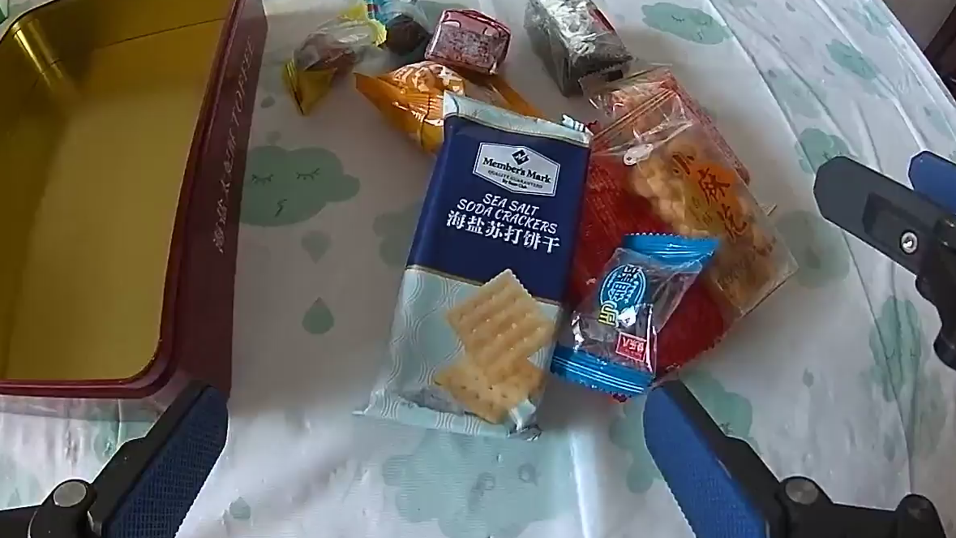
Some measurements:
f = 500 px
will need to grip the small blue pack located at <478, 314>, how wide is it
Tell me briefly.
Around 5 centimeters, I'd say.
